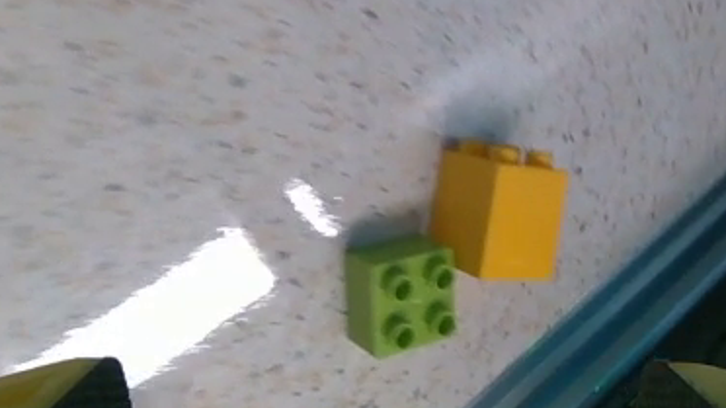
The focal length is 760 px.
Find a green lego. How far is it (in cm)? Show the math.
Position in the image: (401, 282)
Opposite edges: (398, 241), (402, 350)
Size in the image = √((402 - 398)² + (350 - 241)²) = 109 px
Actual size ≈ 3.5 cm
Depth = focal length · actual size / size in the image = 760 · 3.5 / 109 = 24.4 cm
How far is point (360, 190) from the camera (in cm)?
25.4
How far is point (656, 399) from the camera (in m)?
0.088
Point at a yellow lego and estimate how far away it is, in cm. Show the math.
Position in the image: (500, 198)
Opposite edges: (487, 279), (508, 147)
Size in the image = √((508 - 487)² + (279 - 147)²) = 134 px
Actual size ≈ 4.3 cm
Depth = focal length · actual size / size in the image = 760 · 4.3 / 134 = 24.4 cm
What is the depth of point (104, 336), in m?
0.215
